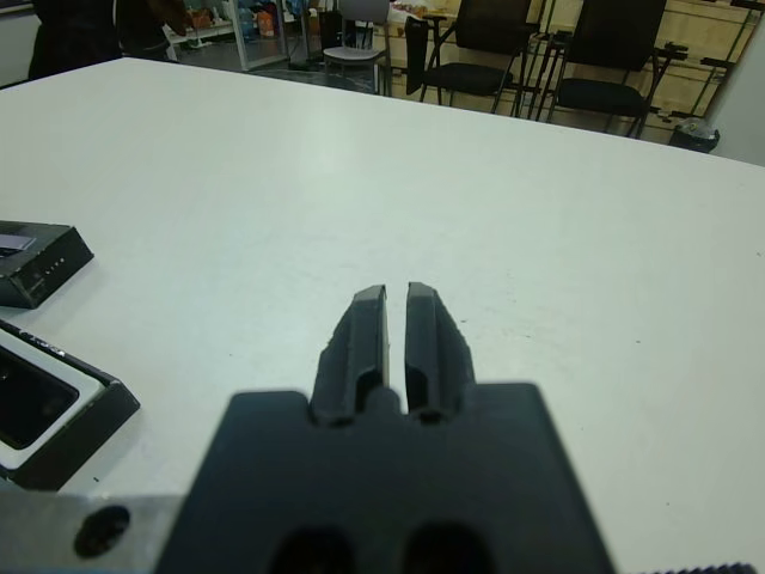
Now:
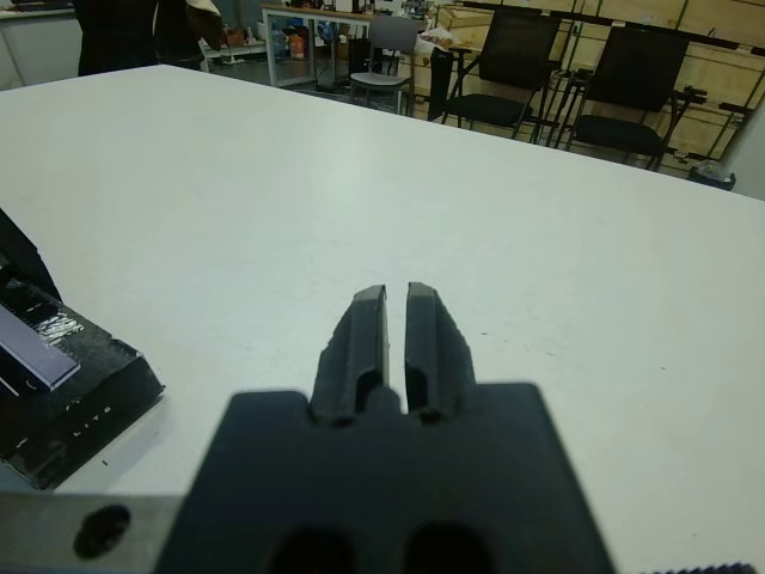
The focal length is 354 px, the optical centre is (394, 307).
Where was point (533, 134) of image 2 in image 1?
[515, 102]
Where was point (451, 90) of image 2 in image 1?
[428, 60]
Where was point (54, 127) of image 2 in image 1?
[17, 134]
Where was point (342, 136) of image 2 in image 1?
[315, 122]
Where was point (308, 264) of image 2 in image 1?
[288, 262]
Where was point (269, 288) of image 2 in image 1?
[249, 290]
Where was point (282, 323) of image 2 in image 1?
[264, 325]
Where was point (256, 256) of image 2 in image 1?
[233, 257]
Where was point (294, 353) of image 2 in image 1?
[278, 355]
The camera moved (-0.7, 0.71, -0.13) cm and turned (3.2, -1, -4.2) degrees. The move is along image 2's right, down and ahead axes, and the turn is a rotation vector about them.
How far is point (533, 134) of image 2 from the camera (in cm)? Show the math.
Same point in image 1: (515, 102)
Lens distortion: small
With the camera's turn undone = (515, 102) rotated by (-3.2, 1, 4.2) degrees = (532, 136)
Shift in y = 136 − 134 = 2 px, too small to triangulate
Estimated depth ≈ 226.5 cm
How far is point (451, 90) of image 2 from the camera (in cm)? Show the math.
Same point in image 1: (428, 60)
Lens distortion: small
With the camera's turn undone = (428, 60) rotated by (-3.2, 1, 4.2) degrees = (450, 91)
Shift in x = 450 − 451 = -1 px, too small to triangulate
Estimated depth ≈ 235.0 cm
